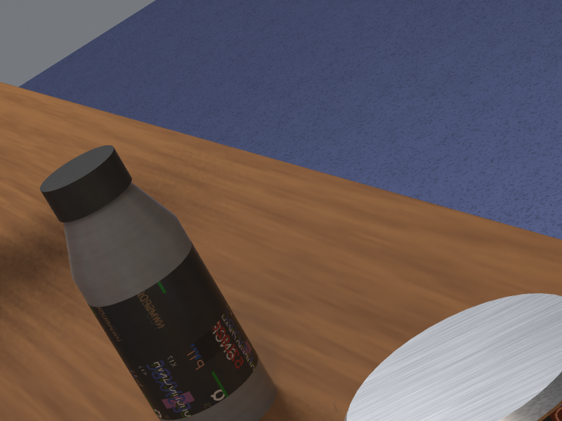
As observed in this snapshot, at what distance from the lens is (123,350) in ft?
2.096

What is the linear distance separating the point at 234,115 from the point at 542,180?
125.1cm

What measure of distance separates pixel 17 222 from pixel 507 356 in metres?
0.571

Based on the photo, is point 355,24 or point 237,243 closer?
point 237,243

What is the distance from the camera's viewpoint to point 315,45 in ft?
13.036

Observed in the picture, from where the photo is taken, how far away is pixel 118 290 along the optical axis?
0.623 metres

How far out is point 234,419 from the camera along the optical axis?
2.107 ft

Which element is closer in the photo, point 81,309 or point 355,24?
point 81,309

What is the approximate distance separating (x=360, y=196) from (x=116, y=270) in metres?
0.203

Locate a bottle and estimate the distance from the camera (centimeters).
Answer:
(155, 295), 62.4 centimeters

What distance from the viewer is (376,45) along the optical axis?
373.8 centimetres

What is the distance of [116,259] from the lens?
0.620 metres

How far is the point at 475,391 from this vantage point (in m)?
0.507

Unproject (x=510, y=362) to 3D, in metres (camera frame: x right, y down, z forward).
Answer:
(0.066, 0.044, 0.512)

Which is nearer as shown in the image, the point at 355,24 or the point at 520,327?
the point at 520,327

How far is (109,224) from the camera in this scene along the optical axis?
62.1cm

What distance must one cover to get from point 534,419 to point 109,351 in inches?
13.09

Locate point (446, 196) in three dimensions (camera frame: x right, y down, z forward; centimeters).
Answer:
(26.0, -2.2, 279.9)
